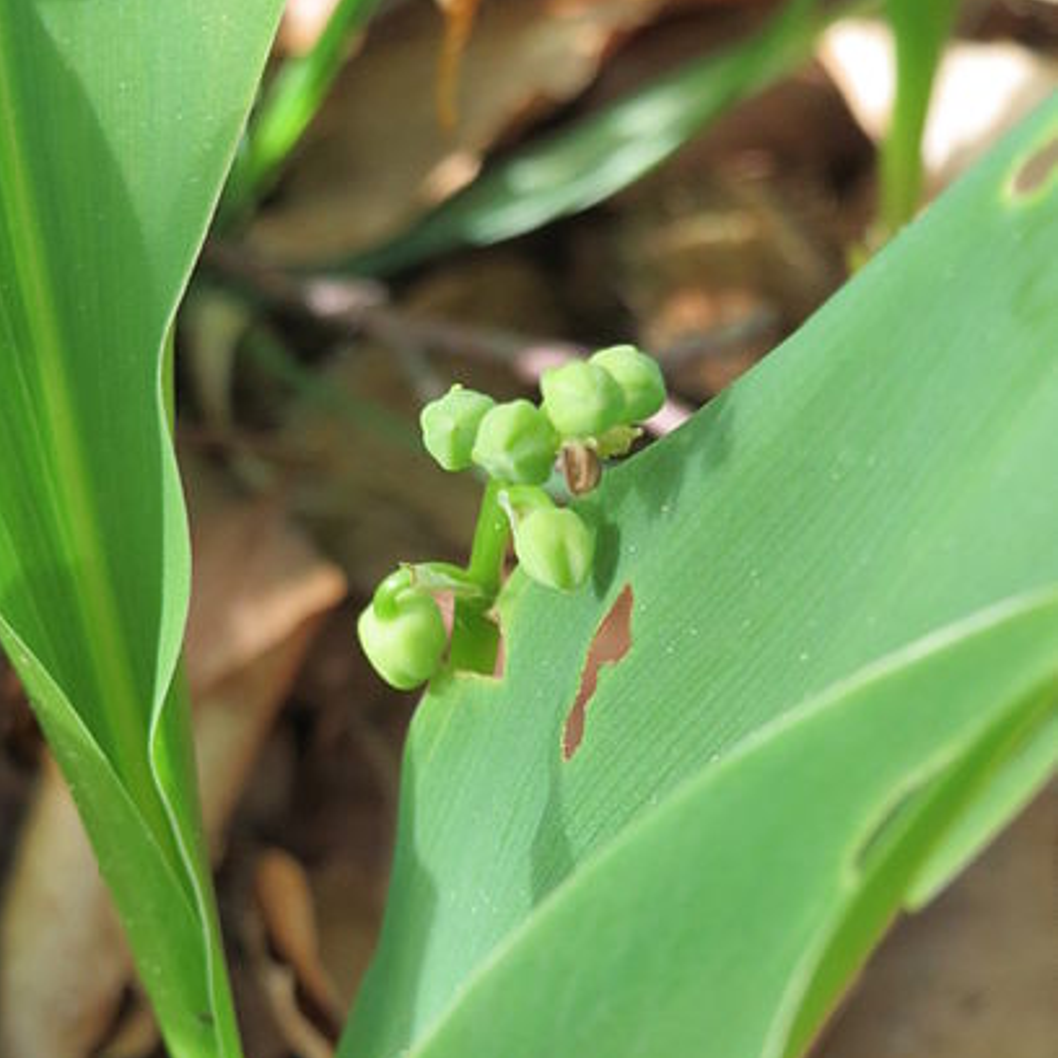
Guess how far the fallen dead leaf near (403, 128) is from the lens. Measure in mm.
375 mm
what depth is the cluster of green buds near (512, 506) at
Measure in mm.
216 mm
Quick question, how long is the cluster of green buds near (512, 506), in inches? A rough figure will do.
1 in
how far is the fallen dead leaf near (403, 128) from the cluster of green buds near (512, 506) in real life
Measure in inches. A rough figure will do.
7 in
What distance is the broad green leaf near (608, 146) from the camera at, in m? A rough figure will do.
0.35 m
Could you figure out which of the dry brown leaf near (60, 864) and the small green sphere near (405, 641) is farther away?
the dry brown leaf
